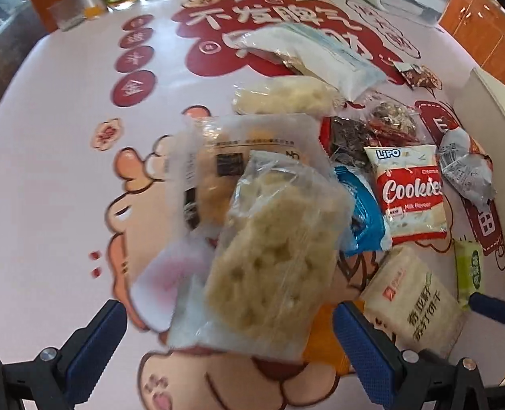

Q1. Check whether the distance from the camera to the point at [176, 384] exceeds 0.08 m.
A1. yes

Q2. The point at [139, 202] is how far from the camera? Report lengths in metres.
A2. Roughly 0.179 m from the viewpoint.

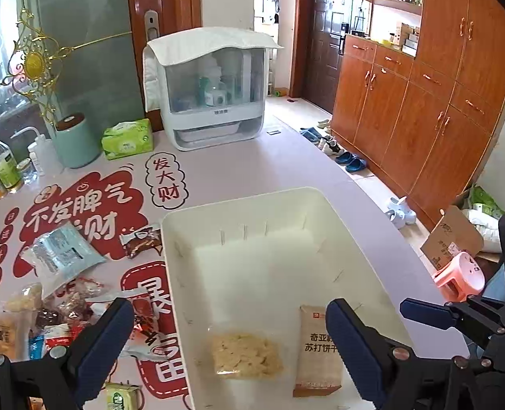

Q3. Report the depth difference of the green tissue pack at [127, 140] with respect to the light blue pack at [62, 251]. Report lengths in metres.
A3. 0.230 m, approximately.

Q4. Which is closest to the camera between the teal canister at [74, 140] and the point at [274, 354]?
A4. The point at [274, 354] is closest.

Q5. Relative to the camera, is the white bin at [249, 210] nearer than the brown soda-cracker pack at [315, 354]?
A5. no

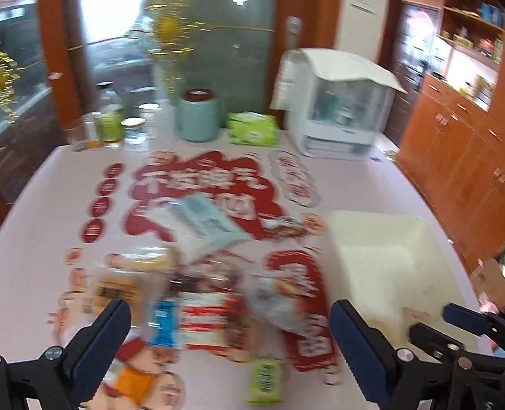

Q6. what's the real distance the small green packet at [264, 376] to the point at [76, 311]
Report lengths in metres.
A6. Just about 0.296 m.

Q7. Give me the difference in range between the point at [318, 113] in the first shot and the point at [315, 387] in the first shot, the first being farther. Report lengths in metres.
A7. by 0.043 m

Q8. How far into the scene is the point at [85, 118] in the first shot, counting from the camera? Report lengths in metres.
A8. 0.211 m.

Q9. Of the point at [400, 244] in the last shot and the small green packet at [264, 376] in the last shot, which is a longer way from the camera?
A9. I think the point at [400, 244] in the last shot.

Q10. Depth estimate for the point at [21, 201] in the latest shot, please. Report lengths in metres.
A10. That's 0.433 m.

